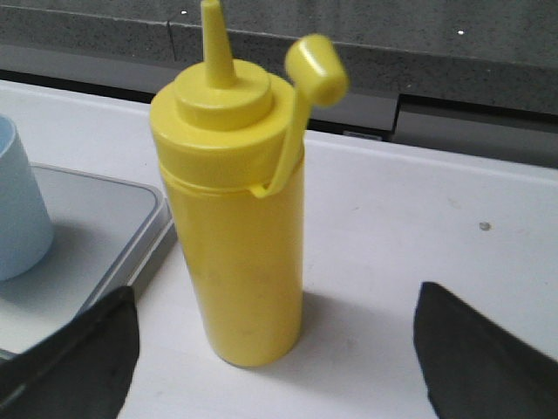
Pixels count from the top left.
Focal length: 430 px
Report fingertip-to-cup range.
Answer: 20.0 centimetres
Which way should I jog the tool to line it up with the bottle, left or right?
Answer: Left
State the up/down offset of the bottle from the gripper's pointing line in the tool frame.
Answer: 4.3 centimetres up
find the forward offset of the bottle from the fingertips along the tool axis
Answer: 5.5 centimetres
